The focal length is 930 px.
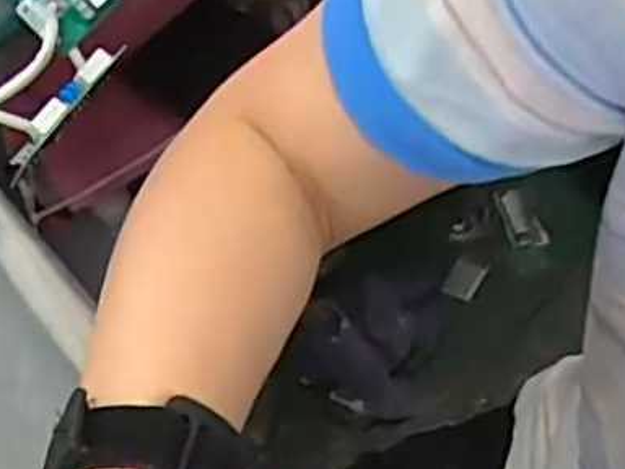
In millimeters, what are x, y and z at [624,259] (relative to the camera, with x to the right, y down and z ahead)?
(100, 9, 344)

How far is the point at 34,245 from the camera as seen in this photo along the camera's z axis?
0.404 metres

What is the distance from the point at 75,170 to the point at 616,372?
0.698 metres

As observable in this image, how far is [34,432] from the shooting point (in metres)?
0.344

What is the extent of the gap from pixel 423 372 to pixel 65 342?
85.8cm

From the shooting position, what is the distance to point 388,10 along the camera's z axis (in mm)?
294

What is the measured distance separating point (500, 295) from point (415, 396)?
0.157 meters

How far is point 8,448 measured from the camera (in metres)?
0.342

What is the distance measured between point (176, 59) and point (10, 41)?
0.487 m

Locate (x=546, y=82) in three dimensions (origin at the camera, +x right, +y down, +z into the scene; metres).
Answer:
(0.062, -0.042, 0.282)

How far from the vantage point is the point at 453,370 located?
1193mm

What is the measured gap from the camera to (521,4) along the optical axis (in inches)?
10.77

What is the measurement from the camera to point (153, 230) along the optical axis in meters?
0.326

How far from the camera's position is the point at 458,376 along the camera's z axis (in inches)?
46.95

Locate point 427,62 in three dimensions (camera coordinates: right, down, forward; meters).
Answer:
(0.031, -0.049, 0.287)

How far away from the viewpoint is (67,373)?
360 mm
